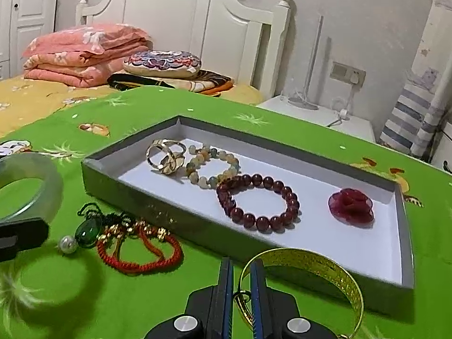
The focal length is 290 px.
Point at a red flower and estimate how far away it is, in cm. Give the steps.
Position in the image: (351, 205)
Edges: (351, 188), (351, 223)
Apparent span = 223 − 188 = 35 px
Physical span ≈ 3.5 cm
Depth = focal length × physical span / apparent span = 290 × 3.5 / 35 = 29.0 cm
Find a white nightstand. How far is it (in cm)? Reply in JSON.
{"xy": [356, 127], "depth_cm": 117.9}
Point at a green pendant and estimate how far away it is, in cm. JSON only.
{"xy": [90, 229], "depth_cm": 20.7}
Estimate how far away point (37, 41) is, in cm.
124.9
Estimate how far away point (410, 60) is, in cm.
112.6
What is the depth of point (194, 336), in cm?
7.0
